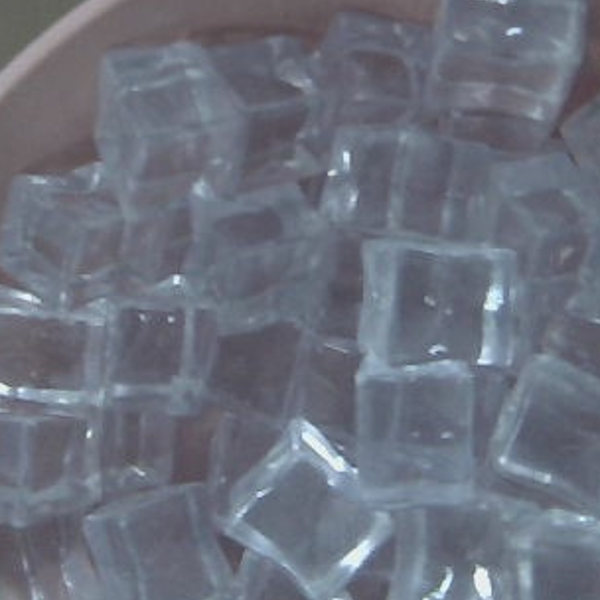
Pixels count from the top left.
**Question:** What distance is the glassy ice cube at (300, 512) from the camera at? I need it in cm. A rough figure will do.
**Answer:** 17 cm

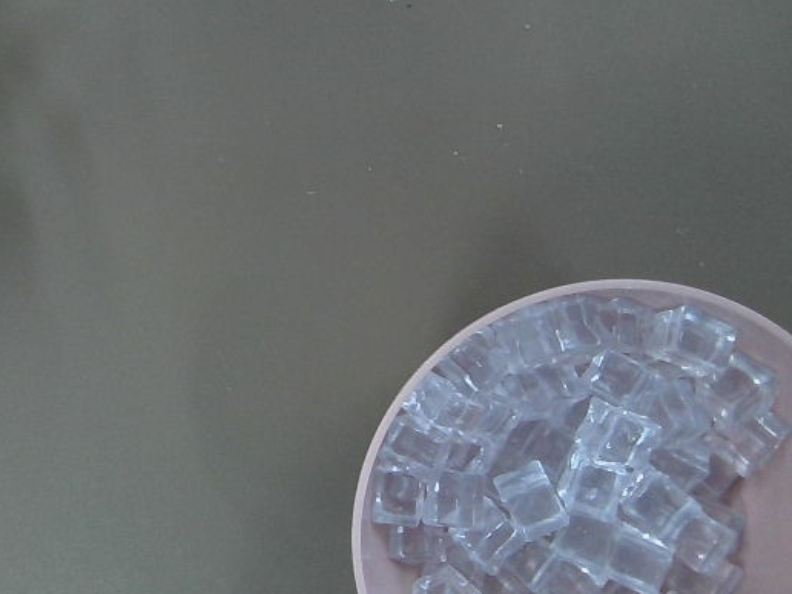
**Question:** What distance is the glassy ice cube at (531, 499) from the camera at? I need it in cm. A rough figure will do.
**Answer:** 30 cm

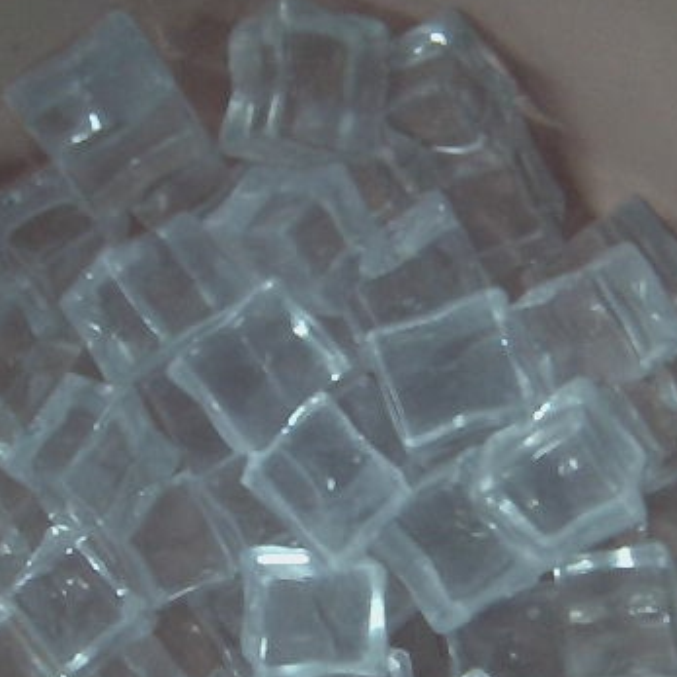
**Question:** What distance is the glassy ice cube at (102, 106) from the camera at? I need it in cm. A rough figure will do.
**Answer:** 15 cm

